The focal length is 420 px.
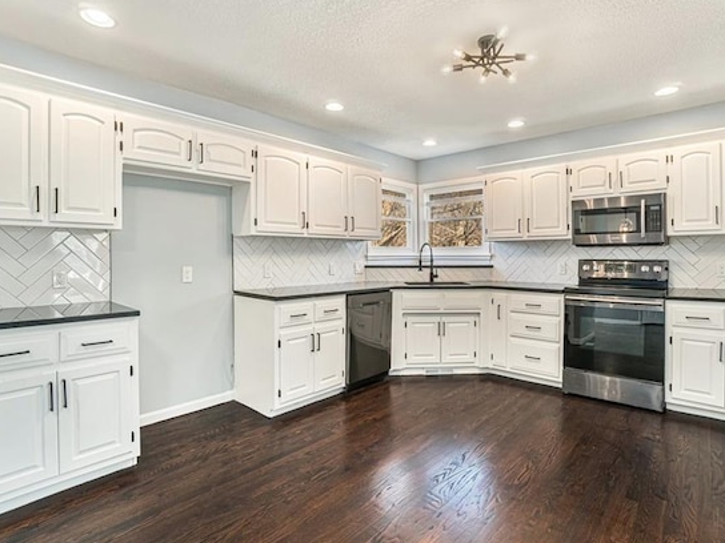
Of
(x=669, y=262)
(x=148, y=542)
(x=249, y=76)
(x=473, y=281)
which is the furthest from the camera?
(x=473, y=281)

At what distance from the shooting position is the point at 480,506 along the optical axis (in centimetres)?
208

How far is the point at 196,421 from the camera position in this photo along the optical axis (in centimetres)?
328

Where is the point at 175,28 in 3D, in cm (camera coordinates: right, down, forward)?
(-107, -139, 241)

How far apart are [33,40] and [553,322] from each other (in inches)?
174

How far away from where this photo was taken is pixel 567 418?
3.16m

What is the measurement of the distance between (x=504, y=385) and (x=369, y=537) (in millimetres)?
2503

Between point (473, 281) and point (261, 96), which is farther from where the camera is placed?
point (473, 281)

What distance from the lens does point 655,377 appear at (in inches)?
129

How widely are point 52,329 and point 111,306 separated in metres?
0.43

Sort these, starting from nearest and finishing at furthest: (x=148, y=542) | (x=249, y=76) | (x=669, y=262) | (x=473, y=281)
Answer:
(x=148, y=542), (x=249, y=76), (x=669, y=262), (x=473, y=281)

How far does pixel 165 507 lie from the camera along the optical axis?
2.16m

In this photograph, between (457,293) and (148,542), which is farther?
(457,293)

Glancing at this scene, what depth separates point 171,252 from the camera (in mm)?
3320

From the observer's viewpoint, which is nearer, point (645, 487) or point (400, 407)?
point (645, 487)

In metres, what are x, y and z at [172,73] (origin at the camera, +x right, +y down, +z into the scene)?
(-1.35, -1.41, 3.01)

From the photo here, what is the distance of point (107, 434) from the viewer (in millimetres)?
2468

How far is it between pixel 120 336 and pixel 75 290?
64 centimetres

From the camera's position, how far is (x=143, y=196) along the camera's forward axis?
3152 millimetres

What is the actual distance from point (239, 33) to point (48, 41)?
3.95 feet

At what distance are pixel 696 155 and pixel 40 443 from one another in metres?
4.89

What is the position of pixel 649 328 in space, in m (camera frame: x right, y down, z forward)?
(2.34, 0.46, 3.29)

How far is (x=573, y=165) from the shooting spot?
3940mm
